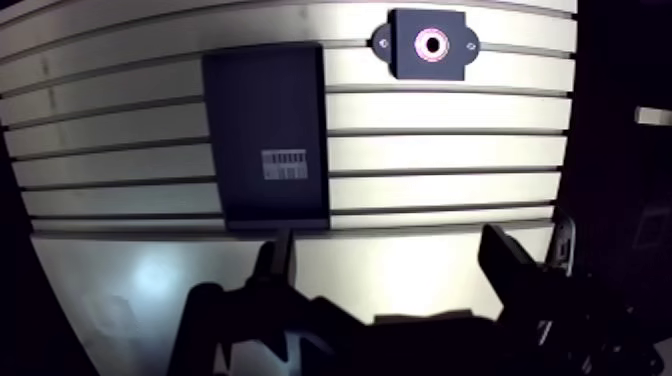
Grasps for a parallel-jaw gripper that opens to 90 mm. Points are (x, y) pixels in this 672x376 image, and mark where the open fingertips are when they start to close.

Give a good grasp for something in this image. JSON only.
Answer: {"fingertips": [[312, 141], [337, 140]]}

